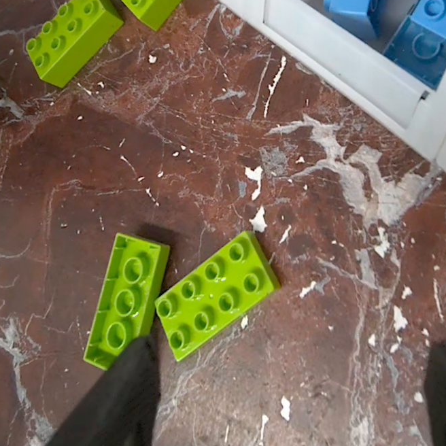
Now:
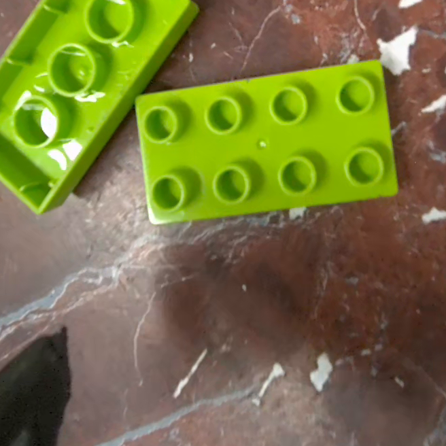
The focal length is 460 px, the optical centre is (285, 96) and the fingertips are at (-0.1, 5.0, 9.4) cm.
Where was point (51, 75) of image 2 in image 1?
[118, 310]
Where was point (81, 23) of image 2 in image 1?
[123, 279]
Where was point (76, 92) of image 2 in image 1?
[129, 311]
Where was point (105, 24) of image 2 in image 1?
[133, 274]
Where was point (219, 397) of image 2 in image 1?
out of view
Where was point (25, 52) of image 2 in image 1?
[105, 305]
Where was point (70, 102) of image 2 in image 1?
[128, 318]
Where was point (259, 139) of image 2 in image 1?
[207, 293]
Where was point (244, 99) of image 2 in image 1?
[195, 278]
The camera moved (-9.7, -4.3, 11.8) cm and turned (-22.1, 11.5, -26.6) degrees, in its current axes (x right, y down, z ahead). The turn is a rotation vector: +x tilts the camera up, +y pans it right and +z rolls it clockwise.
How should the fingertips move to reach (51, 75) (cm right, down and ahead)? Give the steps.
Match in image 1: (118, 310)
Lens distortion: small
With the camera's turn undone = (118, 310) rotated by (22.1, -11.5, 26.6) degrees = (-22, 16)
Disparity in x = -22 - 51 = -73 px
Pixels from centre = -22 - 285 = -307 px
Depth = (focal length * move right - pixels from centre * move ahead) / disparity = (460 * (-9.7) - (-307) * 11.8) / (-73) = (-4462 - (-3622.6)) / (-73) = -839.4 / (-73) = 11.5 cm
Right of the camera = (x - centre x) * depth / focal length = (51 - 285) * 11.5 / 460 = -5.8 cm
Down from the camera = (y - centre y) * depth / focal length = (75 - 96) * 11.5 / 460 = -0.5 cm
Offset = (right, down, depth) - fingertips = (-5.8, -0.5, 11.5) - (-0.1, 5.0, 9.4) = (-5.7, -5.5, 2.1) cm
Between the fingers? no
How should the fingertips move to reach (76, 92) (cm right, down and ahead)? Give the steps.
Match in image 1: (129, 311)
Lens distortion: small
With the camera's turn undone = (129, 311) rotated by (22.1, -11.5, 26.6) degrees = (-10, 22)
Disparity in x = -10 - 76 = -86 px
Pixels from centre = -10 - 285 = -295 px
Depth = (focal length * move right - pixels from centre * move ahead) / disparity = (460 * (-9.7) - (-295) * 11.8) / (-86) = (-4462 - (-3481)) / (-86) = -981 / (-86) = 11.4 cm
Right of the camera = (x - centre x) * depth / focal length = (76 - 285) * 11.4 / 460 = -5.2 cm
Down from the camera = (y - centre y) * depth / focal length = (92 - 96) * 11.4 / 460 = -0.1 cm
Offset = (right, down, depth) - fingertips = (-5.2, -0.1, 11.4) - (-0.1, 5.0, 9.4) = (-5.1, -5.1, 2.0) cm
Between the fingers? no
